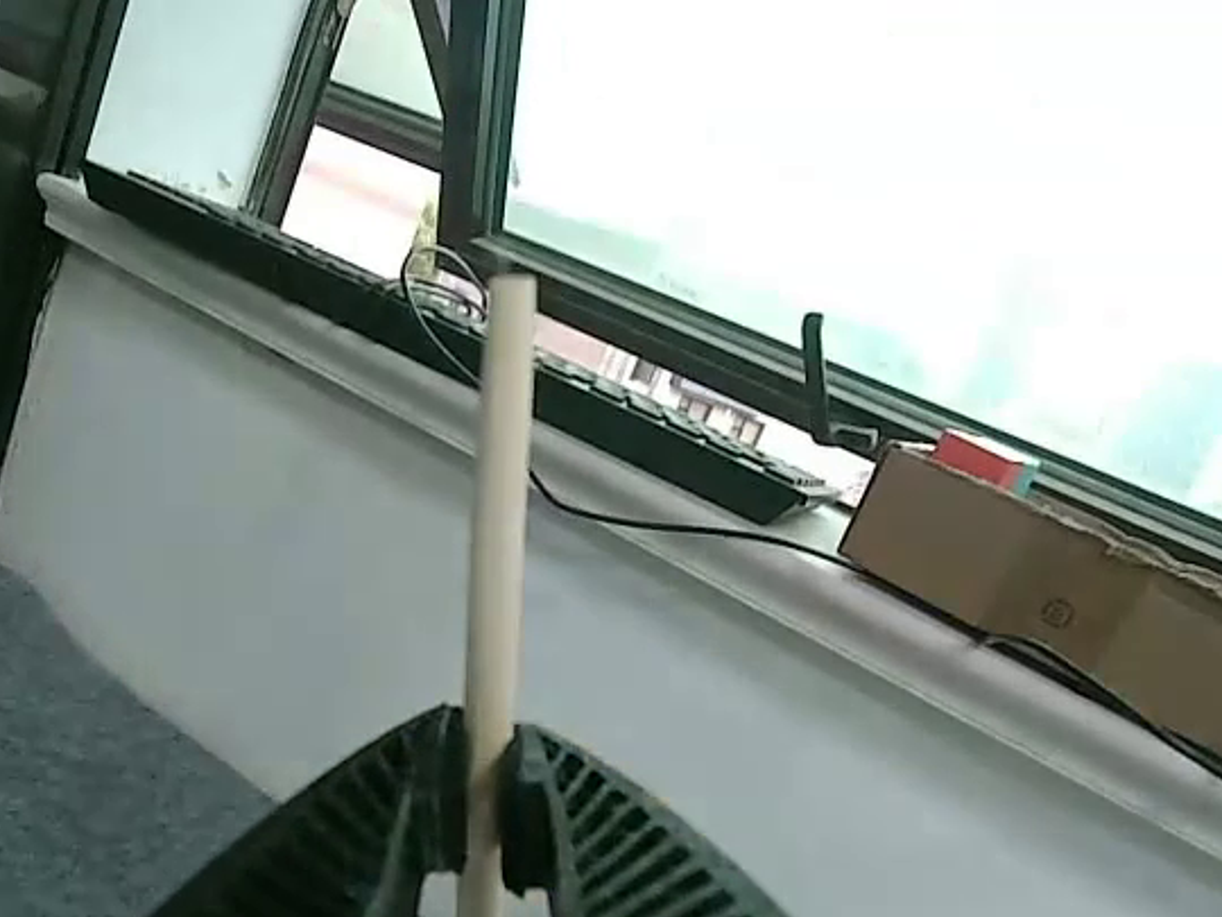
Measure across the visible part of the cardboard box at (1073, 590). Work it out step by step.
Real size ≈ 4.4 cm
Edges: (1049, 643), (1104, 526)
Size in pixels = √((1104 − 1049)² + (643 − 526)²) = 129 px
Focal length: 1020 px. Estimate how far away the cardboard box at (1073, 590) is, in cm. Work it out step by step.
Depth = focal length × real size ÷ size in pixels = 1020 × 4.4 ÷ 129 = 34.8 cm
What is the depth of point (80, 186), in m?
0.58
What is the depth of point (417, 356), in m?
0.48
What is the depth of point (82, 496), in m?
0.64
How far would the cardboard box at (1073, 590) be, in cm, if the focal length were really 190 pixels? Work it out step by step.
Depth = focal length × real size ÷ size in pixels = 190 × 4.4 ÷ 129 = 6.5 cm
